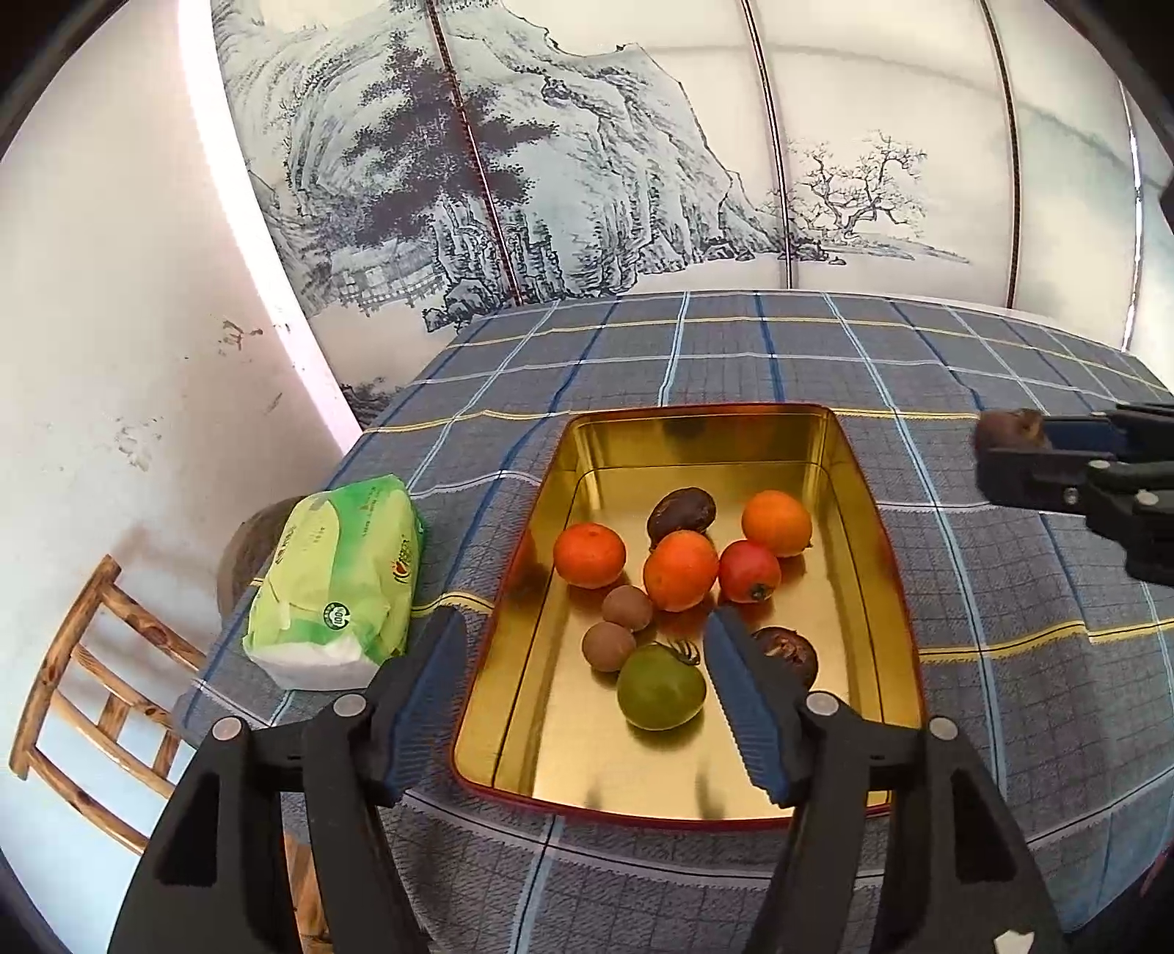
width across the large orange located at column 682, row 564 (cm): 3
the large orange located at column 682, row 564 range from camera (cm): 21
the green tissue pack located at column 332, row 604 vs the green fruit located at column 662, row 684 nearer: green fruit
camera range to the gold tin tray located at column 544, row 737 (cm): 19
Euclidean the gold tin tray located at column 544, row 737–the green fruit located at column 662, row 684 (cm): 7
